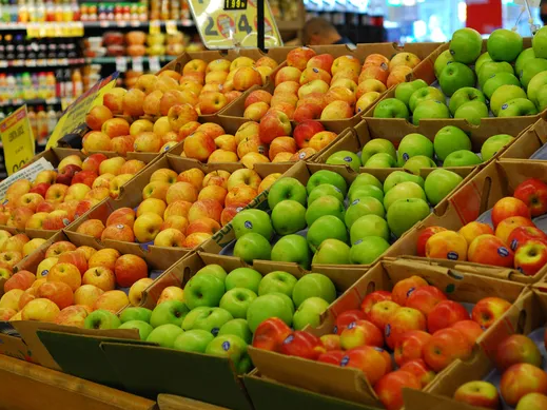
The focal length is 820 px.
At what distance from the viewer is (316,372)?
1603 mm

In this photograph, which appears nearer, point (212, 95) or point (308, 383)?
point (308, 383)

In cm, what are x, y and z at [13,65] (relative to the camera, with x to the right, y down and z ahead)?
(-266, -142, 835)

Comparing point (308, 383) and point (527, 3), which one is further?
point (527, 3)

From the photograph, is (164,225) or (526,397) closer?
(526,397)

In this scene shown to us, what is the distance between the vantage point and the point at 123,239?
9.04 ft

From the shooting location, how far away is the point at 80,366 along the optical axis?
2.17m

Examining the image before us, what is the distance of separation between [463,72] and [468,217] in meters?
0.83

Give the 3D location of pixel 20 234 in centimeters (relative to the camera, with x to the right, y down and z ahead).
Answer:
(-95, 11, 307)

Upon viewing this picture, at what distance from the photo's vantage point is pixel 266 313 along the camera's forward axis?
1.94m

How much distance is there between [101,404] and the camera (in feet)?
6.81

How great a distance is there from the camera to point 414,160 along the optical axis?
249cm

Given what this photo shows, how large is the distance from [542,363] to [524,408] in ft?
0.65

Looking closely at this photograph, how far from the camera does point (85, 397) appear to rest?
212 centimetres

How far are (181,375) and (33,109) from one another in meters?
7.40

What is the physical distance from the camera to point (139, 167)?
3.22 metres

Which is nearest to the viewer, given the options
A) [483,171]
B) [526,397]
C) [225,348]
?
[526,397]

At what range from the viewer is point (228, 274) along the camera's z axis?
7.39ft

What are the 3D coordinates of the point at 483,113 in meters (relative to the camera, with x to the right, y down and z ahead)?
(0.68, -0.30, 2.63)

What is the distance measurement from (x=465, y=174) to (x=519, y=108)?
1.24 ft

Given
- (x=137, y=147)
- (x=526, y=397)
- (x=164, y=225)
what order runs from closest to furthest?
(x=526, y=397), (x=164, y=225), (x=137, y=147)

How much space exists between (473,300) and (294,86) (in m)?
1.68

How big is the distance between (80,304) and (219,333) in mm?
700
